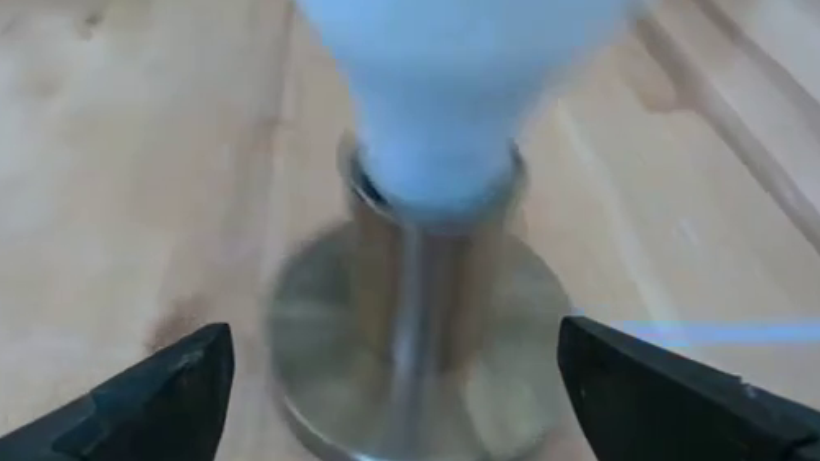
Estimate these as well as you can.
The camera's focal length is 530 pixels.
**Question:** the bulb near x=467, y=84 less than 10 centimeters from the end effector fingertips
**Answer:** Yes

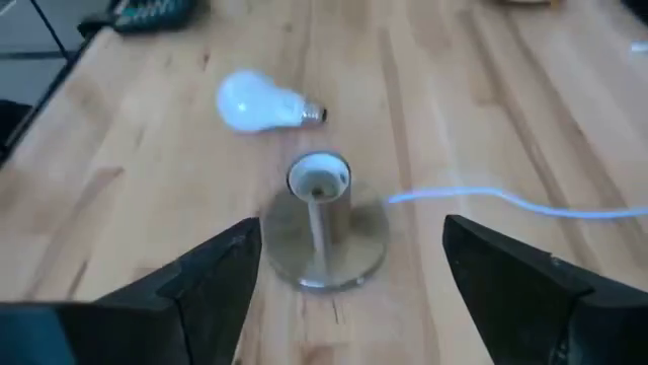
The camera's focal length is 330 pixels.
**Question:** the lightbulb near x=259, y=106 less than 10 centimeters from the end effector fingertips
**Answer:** No

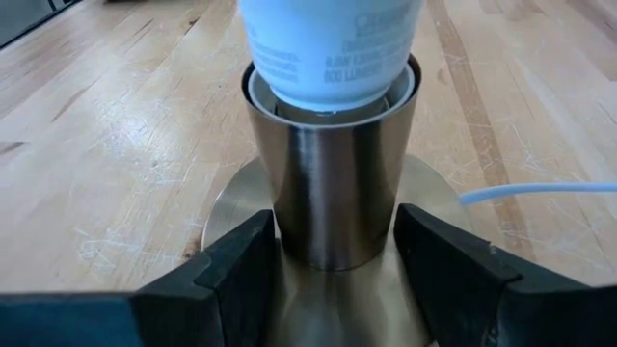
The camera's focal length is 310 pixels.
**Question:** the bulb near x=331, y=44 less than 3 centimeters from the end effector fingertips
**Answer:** No

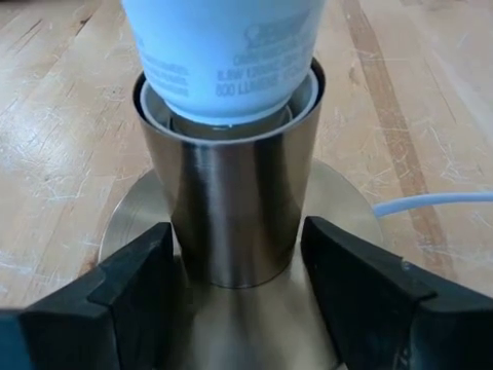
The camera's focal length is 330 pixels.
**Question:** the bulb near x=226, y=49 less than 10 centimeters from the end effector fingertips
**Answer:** Yes

